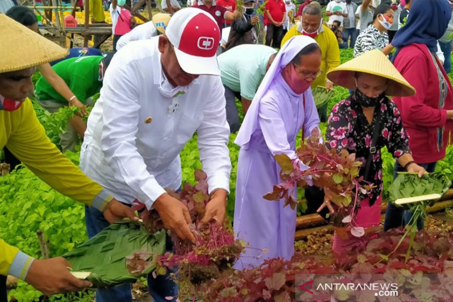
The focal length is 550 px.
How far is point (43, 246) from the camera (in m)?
3.348
